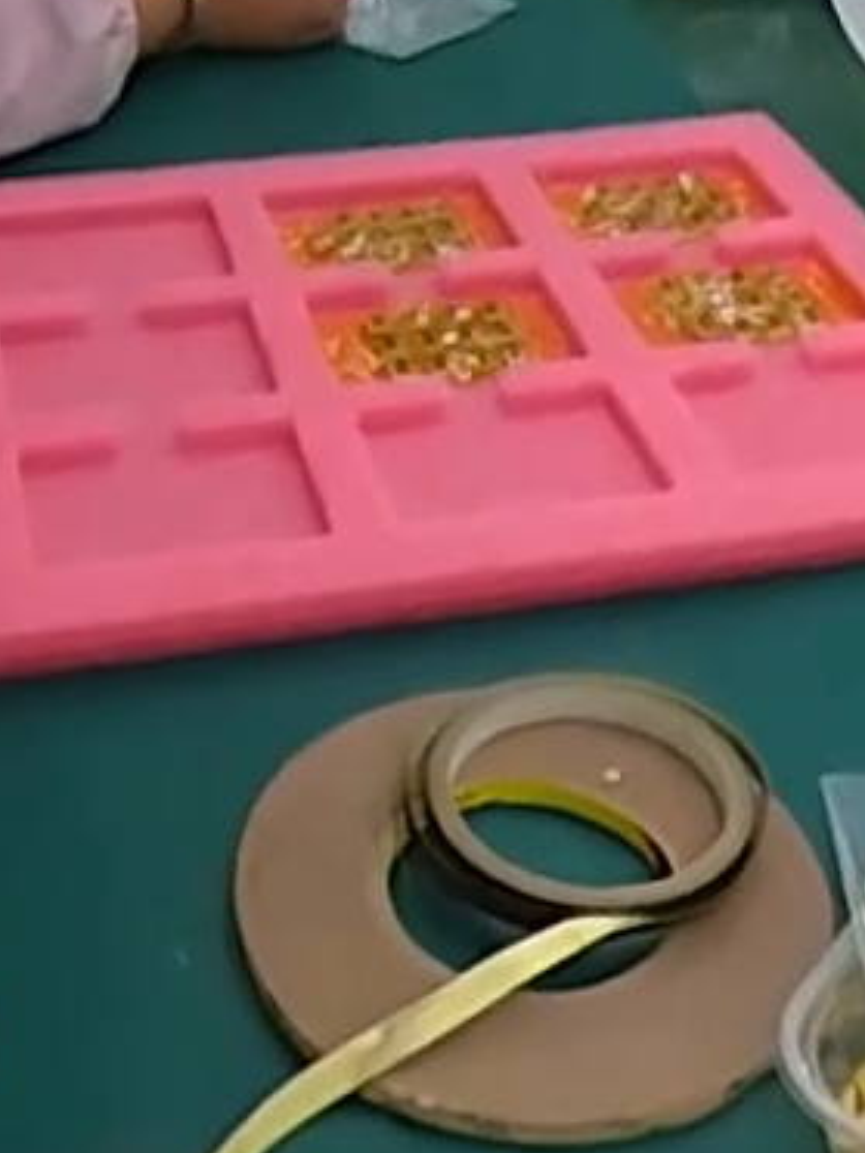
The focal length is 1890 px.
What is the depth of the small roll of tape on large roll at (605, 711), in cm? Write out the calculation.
Edge pixels: (407, 798), (768, 798)
True span ≈ 9.9 cm
Apparent span = 768 − 407 = 361 px
Distance from the camera = focal length × true span ÷ apparent span = 1890 × 9.9 ÷ 361 = 51.8 cm
